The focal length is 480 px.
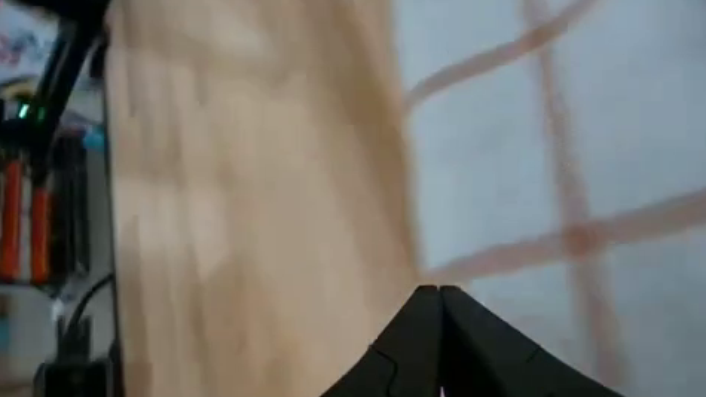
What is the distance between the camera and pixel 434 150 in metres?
0.175

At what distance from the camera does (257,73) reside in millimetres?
293

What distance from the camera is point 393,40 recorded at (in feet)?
0.666

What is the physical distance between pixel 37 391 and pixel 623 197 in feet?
1.342

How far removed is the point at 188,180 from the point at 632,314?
11.82 inches

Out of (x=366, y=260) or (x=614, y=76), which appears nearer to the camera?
(x=614, y=76)

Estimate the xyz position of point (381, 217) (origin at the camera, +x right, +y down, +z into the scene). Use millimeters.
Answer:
(12, 8, 191)

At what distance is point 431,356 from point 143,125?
0.430 m

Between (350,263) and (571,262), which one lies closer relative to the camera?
(571,262)

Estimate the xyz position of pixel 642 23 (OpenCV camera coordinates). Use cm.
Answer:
(7.8, -4.7, 12.5)

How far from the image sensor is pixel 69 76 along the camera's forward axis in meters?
0.661

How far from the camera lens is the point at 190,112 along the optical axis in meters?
0.364

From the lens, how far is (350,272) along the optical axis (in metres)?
0.200

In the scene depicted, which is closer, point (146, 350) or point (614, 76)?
point (614, 76)

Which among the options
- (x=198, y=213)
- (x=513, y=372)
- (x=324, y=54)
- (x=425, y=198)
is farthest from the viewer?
(x=198, y=213)

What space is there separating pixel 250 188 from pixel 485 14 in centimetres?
16.2

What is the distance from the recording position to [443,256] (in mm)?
164

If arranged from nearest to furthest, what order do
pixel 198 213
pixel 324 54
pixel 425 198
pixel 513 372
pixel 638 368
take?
pixel 513 372
pixel 638 368
pixel 425 198
pixel 324 54
pixel 198 213

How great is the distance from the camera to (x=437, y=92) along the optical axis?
17.8 centimetres

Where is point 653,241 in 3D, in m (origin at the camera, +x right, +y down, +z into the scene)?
(0.075, 0.011, 0.113)

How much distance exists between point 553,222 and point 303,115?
0.483 feet

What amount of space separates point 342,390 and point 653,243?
9.4 centimetres

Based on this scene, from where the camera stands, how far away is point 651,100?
119 mm
